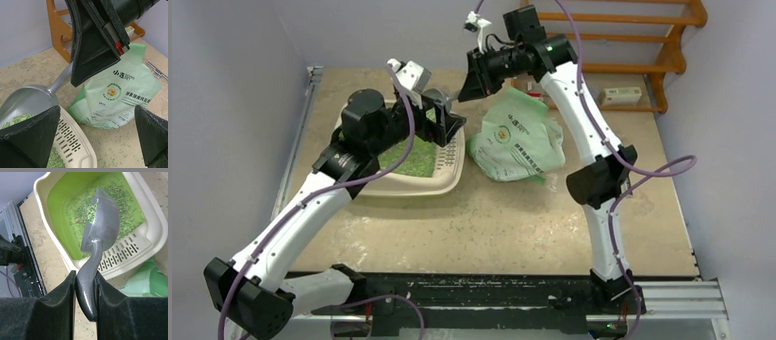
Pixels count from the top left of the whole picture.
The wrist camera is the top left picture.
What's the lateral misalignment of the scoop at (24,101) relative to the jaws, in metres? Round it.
left: 0.13
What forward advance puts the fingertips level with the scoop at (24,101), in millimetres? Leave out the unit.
57
